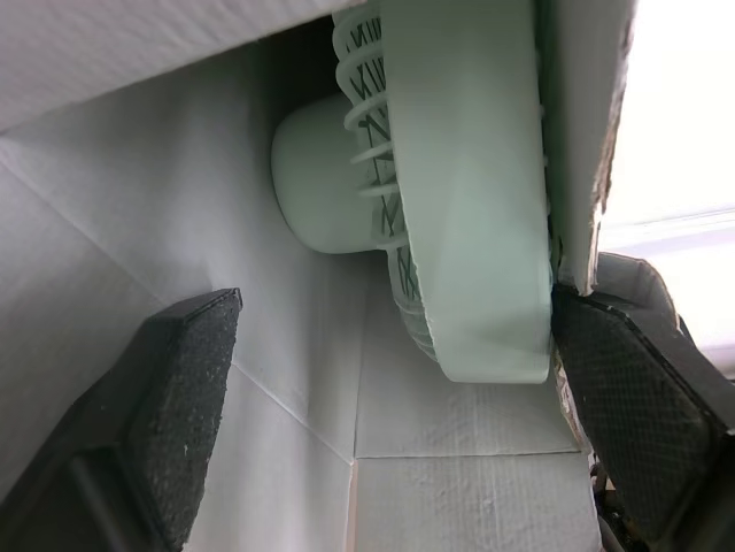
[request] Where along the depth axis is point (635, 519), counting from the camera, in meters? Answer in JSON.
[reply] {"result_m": 0.071}
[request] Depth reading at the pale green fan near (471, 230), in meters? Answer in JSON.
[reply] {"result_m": 0.077}
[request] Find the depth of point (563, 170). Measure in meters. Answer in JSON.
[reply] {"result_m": 0.070}
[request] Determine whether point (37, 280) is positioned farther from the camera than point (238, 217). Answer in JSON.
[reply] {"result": false}
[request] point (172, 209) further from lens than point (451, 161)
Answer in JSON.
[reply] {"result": true}
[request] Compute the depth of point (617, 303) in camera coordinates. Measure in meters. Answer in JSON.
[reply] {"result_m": 0.079}
